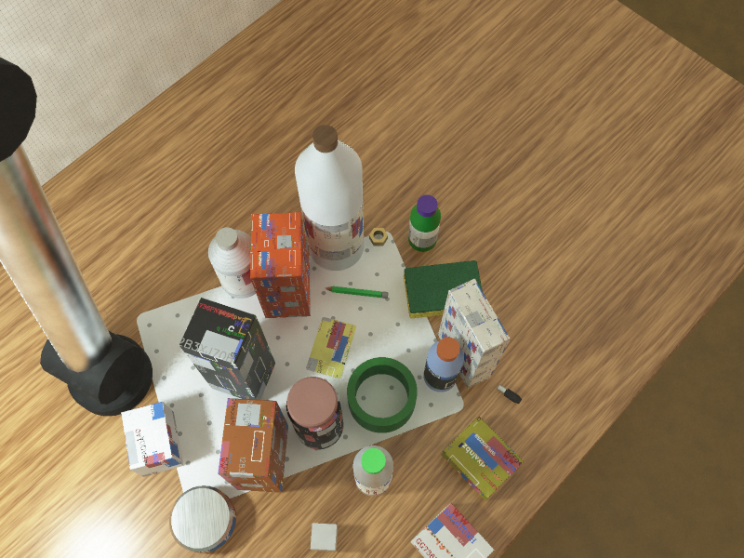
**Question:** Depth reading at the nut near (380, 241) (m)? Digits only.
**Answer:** 1.201

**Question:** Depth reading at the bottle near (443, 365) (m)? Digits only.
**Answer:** 1.022

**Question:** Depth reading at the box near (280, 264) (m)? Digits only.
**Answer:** 1.028

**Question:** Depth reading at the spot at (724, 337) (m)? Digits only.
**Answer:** 1.866

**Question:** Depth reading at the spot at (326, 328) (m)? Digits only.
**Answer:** 1.158

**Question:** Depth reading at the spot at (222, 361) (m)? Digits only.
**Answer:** 0.932

